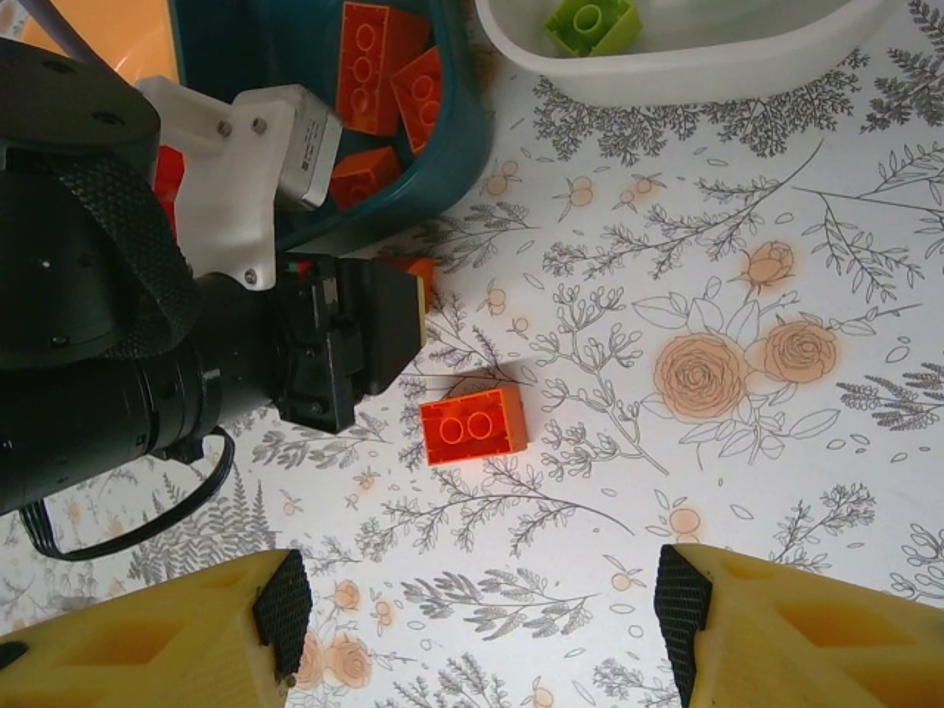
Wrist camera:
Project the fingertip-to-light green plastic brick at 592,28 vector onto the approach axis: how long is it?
approx. 24.2 cm
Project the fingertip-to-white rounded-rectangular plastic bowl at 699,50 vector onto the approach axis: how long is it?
approx. 15.7 cm
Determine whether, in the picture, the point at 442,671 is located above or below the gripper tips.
below
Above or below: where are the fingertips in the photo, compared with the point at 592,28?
below
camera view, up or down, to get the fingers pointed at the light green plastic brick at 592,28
up
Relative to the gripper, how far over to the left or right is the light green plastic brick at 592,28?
right: 5.6 cm
